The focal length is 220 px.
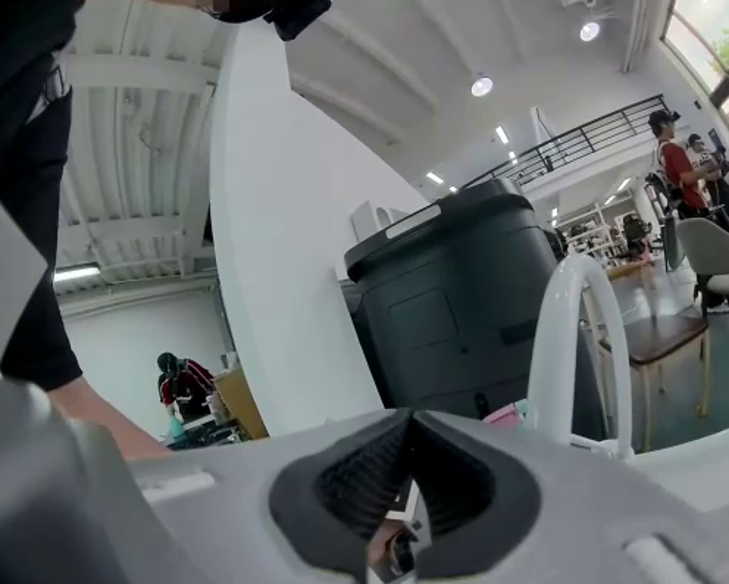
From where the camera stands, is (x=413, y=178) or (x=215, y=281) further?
(x=413, y=178)

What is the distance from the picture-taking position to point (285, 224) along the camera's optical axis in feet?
1.782

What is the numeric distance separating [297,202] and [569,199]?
6312 mm

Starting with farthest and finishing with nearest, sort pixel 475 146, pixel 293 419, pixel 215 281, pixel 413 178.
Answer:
pixel 413 178 → pixel 475 146 → pixel 215 281 → pixel 293 419

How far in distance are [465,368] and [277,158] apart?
0.749 metres

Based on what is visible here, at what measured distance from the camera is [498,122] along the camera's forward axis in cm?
414.3

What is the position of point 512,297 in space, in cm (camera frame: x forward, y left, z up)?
(40.4, -31.0, -1.0)

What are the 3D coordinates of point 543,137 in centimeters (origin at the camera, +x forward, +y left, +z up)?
(396.8, -439.2, 415.3)

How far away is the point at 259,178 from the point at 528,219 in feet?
2.159

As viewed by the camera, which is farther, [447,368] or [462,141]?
[462,141]

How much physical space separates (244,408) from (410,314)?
132.4 cm

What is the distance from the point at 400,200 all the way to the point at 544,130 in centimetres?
502.8

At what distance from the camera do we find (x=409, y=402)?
554 mm

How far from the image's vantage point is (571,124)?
3152 mm

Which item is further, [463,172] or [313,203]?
[463,172]

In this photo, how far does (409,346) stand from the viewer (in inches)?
21.24

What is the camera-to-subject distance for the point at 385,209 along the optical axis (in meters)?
2.181

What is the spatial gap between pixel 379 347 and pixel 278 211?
44.7cm

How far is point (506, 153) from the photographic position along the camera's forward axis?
457.5cm

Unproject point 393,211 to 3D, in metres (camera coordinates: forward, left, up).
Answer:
(2.264, -0.284, 0.855)

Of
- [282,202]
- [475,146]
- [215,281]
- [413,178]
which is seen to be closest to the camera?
[282,202]

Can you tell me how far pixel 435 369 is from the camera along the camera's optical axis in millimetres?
500

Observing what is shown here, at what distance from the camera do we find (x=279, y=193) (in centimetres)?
55.7
